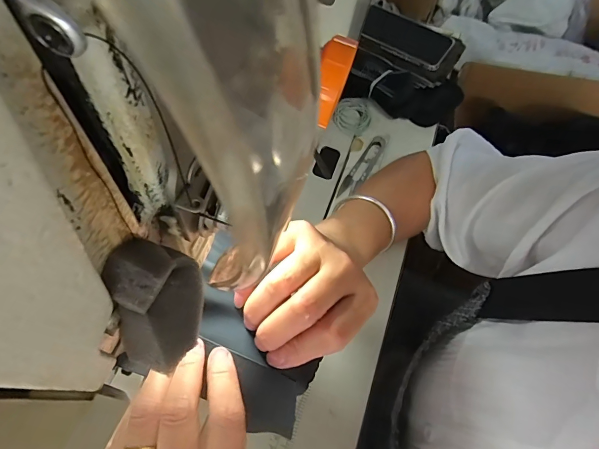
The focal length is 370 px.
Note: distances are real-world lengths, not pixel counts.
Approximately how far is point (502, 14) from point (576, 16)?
27.4 centimetres

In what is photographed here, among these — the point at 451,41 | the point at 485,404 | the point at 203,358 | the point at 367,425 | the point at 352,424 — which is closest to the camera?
the point at 203,358

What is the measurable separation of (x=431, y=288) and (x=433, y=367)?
1.046 feet

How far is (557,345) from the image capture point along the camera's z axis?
0.245 meters

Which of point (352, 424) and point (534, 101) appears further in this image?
point (534, 101)

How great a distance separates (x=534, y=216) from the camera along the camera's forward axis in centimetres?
29.4

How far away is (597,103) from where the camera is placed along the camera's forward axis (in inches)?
34.11

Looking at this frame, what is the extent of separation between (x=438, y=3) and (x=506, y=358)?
3.753 feet

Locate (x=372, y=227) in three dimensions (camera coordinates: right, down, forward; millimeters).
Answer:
(65, 3, 329)

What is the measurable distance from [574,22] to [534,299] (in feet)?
3.948

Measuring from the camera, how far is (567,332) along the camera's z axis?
244 mm

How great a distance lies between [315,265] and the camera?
22.4cm

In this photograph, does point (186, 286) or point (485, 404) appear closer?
point (186, 286)

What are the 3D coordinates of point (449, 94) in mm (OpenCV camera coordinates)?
(236, -205, 586)

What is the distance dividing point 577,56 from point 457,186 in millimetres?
901

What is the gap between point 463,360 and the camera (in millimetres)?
295

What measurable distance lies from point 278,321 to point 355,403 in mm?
237

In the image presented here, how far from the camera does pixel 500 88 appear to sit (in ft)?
2.901

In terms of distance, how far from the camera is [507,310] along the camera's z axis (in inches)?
11.38

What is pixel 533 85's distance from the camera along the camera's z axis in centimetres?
86.6

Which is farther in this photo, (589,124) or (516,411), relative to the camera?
(589,124)

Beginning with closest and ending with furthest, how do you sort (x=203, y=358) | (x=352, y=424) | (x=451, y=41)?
(x=203, y=358) < (x=352, y=424) < (x=451, y=41)

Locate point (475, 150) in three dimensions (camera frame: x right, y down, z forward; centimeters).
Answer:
(19.1, -8.0, 40.3)
